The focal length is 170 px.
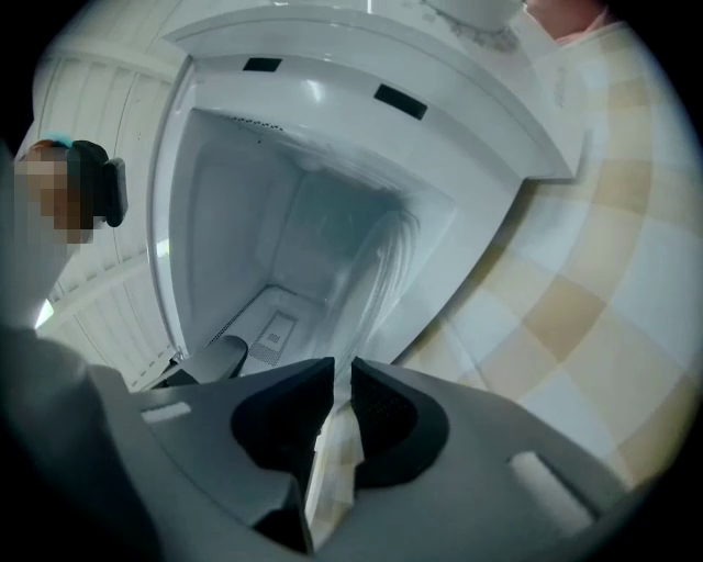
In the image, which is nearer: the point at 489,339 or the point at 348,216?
the point at 489,339

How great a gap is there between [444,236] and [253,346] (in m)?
0.320

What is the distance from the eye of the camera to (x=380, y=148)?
0.215 ft

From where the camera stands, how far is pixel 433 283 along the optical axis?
93 mm

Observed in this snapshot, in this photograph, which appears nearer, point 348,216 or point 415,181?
point 415,181

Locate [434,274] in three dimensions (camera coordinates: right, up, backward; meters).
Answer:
(0.050, 0.002, -0.091)

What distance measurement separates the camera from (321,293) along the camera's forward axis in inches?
15.78

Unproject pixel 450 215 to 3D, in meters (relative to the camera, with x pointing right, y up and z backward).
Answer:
(0.055, 0.034, -0.078)

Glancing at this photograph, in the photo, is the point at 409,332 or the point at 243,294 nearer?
the point at 409,332

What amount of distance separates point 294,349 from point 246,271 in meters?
0.179

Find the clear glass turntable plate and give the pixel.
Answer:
[372,269]

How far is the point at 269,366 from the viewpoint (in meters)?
0.244

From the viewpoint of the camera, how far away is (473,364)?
8.0 cm

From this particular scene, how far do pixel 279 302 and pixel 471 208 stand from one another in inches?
15.22

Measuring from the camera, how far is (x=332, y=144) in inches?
3.20

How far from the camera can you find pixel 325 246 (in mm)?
350

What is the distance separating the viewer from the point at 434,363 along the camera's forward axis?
109 millimetres
